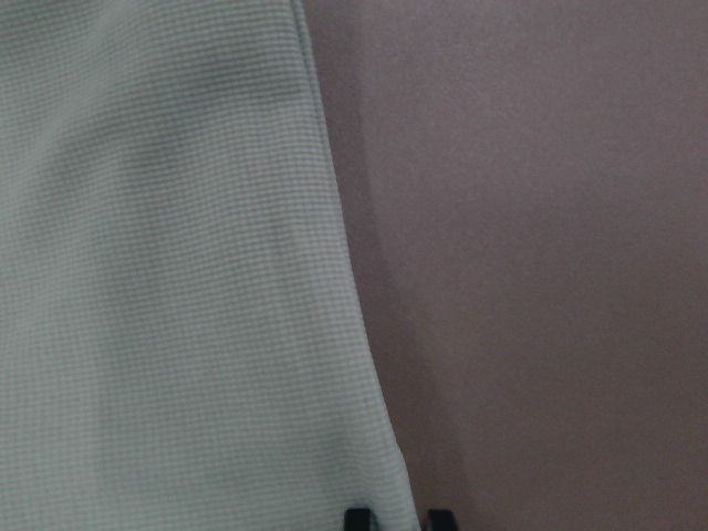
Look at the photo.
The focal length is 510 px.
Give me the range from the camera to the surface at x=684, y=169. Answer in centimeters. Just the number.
15.6
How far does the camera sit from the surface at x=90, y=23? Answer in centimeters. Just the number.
16.7
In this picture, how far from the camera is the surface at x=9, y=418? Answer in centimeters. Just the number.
16.0
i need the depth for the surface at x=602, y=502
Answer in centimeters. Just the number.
15.4
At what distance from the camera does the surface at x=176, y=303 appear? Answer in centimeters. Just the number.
16.0
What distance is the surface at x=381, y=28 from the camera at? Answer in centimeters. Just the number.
16.6
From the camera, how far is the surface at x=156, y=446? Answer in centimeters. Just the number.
15.7
